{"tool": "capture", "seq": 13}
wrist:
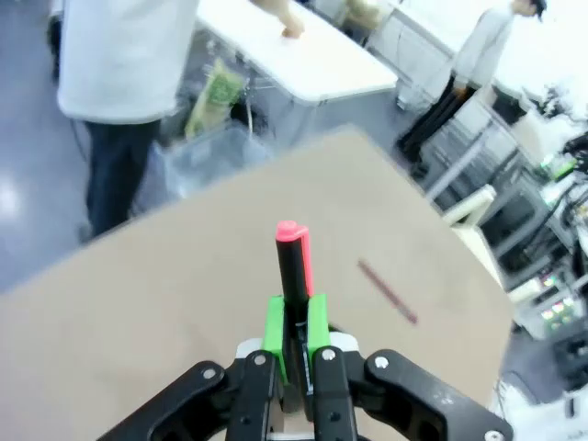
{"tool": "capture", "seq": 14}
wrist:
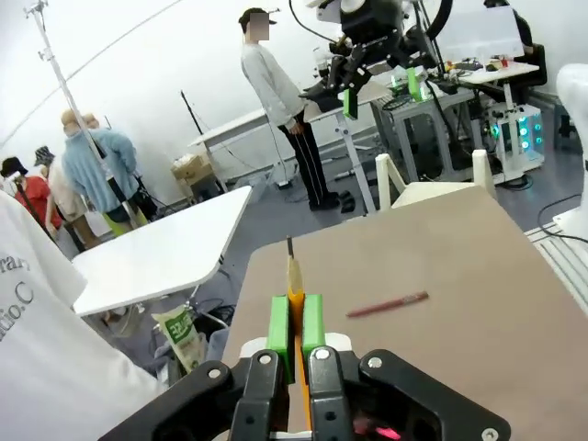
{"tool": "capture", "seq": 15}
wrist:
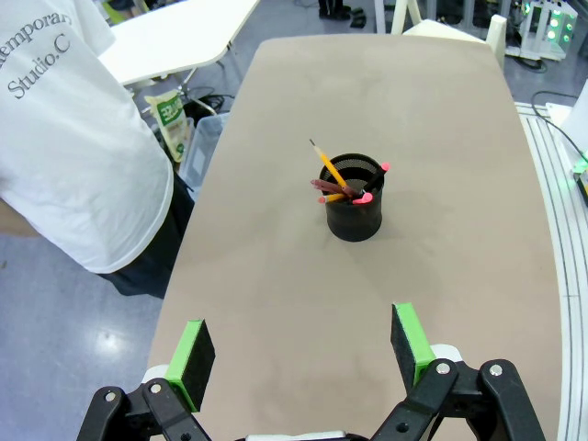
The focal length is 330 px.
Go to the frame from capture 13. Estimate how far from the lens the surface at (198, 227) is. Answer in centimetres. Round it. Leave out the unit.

45

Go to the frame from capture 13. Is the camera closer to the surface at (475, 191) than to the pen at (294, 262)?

No

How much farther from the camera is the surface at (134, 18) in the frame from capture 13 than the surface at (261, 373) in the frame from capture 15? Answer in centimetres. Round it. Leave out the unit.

9

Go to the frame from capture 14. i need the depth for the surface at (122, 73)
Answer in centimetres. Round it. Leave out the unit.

376

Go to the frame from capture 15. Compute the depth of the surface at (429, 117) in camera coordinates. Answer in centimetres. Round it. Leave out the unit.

57

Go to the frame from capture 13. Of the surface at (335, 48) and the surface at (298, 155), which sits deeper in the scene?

surface at (335, 48)

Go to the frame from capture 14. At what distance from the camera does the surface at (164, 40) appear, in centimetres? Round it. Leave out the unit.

356

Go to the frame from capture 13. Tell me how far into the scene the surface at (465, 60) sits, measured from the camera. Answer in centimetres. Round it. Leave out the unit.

194

